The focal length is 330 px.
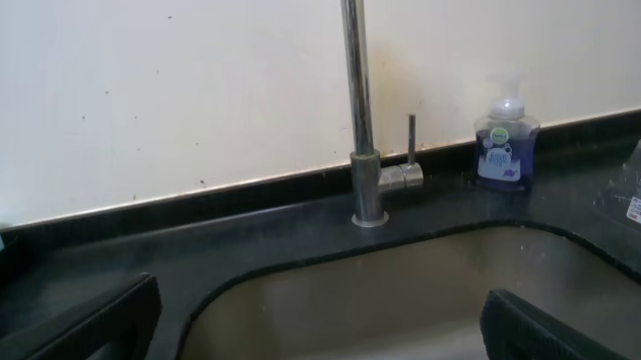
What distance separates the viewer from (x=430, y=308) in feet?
1.421

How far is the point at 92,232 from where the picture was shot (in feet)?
1.562

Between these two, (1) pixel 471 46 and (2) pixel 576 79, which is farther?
(2) pixel 576 79

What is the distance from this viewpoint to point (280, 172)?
1.660 feet

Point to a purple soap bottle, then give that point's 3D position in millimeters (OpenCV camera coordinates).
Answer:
(505, 145), at (255, -48, 458)

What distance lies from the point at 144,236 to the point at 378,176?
34.7cm

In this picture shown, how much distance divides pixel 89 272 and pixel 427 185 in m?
0.486

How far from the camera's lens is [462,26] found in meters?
0.481

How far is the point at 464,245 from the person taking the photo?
41.6 centimetres

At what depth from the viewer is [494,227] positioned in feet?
1.368

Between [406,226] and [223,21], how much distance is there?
351 mm

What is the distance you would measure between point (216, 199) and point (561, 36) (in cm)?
58.3

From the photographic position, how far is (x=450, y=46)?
487 mm

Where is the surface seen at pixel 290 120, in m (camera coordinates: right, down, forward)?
(-0.044, -0.086, 0.481)

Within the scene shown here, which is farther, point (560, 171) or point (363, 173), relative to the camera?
point (560, 171)

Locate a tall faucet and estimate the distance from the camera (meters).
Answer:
(360,119), 0.399 meters

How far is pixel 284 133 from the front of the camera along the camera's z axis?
486 mm

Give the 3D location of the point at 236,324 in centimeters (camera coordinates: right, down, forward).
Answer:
(-9.4, 16.1, 36.8)
